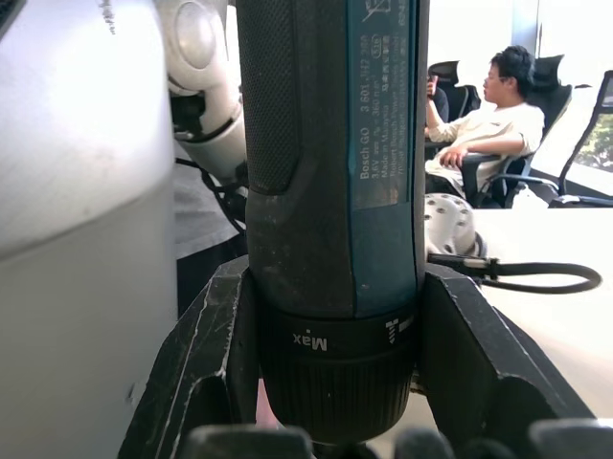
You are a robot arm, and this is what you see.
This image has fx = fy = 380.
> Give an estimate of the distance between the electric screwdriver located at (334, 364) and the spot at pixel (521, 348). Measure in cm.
The distance is about 3.5cm.
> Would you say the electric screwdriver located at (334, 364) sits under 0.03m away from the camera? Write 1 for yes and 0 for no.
0
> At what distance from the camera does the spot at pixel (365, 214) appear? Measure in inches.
Around 2.7in.
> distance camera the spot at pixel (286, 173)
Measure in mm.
Estimated at 68mm.
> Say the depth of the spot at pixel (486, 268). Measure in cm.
Maybe 16.0cm.
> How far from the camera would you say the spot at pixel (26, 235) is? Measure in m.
About 0.125m from the camera.
